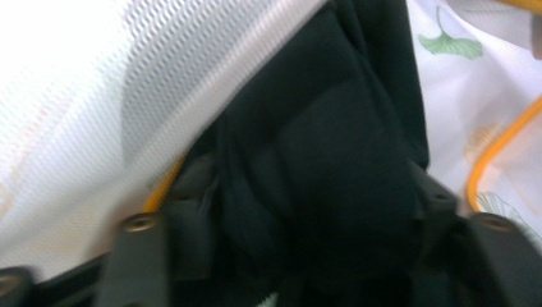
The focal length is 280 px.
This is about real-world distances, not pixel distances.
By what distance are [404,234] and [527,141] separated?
0.19 m

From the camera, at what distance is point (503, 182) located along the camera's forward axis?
0.17 metres

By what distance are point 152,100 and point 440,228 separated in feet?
0.29

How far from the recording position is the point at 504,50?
0.748 feet

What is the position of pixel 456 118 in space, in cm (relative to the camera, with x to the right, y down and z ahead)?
(12.5, -2.4, 18.6)

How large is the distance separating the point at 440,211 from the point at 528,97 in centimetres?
21.2

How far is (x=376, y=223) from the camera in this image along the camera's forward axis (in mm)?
75

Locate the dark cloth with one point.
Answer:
(332, 159)

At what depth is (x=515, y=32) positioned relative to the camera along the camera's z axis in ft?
0.79

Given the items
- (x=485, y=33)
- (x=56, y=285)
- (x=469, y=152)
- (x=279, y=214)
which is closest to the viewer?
(x=56, y=285)

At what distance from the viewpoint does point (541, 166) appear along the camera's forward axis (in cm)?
18.6

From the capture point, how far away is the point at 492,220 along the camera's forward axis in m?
0.07

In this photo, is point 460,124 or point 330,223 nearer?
point 330,223

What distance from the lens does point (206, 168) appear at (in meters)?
0.09

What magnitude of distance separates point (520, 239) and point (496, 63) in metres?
0.22

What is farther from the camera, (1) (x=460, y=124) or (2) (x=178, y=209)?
(1) (x=460, y=124)

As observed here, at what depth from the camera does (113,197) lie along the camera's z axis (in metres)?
0.09

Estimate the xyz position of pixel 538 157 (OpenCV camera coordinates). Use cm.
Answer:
(18.3, 0.3, 18.8)
